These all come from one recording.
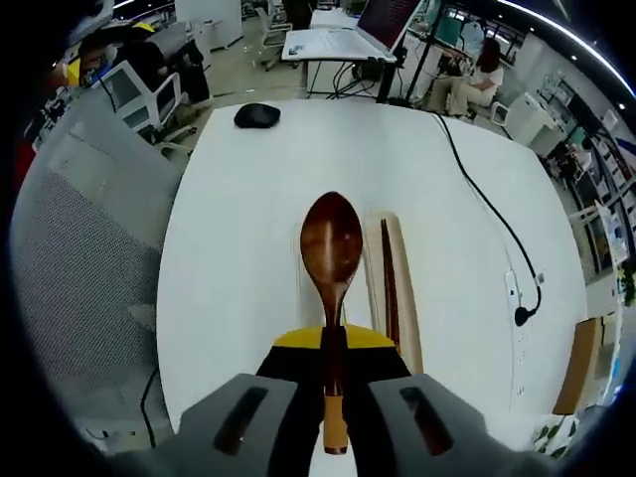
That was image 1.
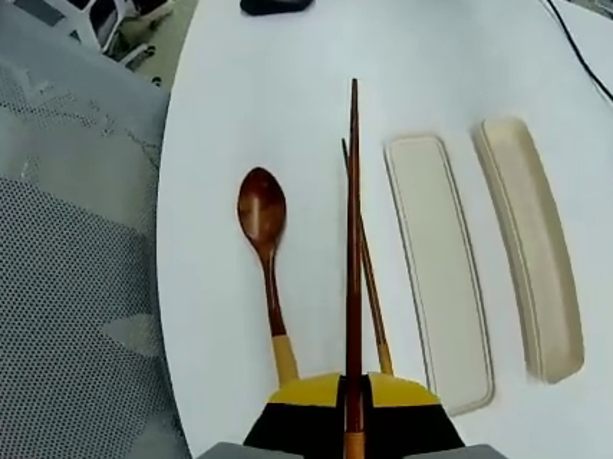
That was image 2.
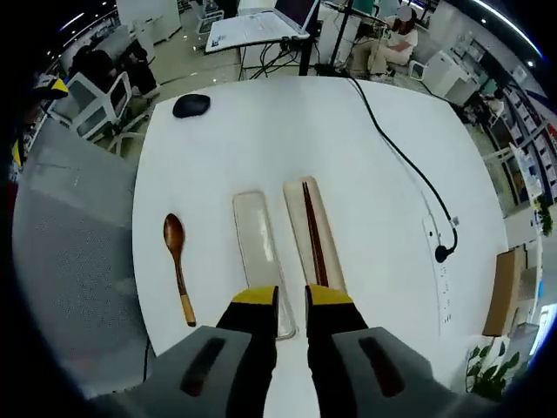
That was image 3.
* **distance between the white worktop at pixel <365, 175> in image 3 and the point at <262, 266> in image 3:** 25 cm
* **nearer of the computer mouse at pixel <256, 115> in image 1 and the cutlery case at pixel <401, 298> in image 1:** the cutlery case
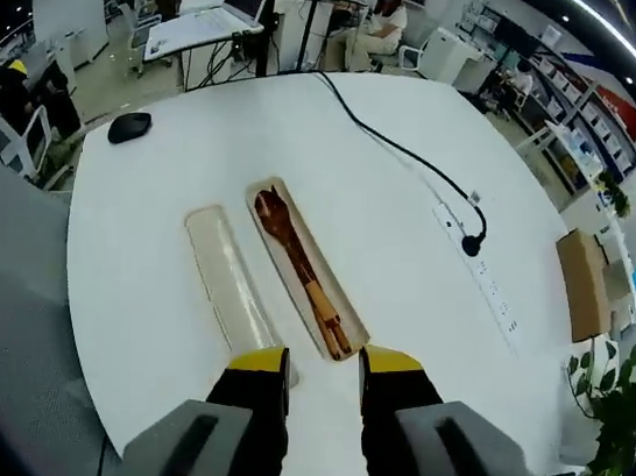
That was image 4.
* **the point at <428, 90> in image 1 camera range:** 144 cm
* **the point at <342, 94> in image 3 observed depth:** 42 cm
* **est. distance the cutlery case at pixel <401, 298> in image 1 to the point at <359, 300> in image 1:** 5 cm
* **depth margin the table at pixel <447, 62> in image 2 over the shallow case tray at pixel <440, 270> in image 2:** 5 cm
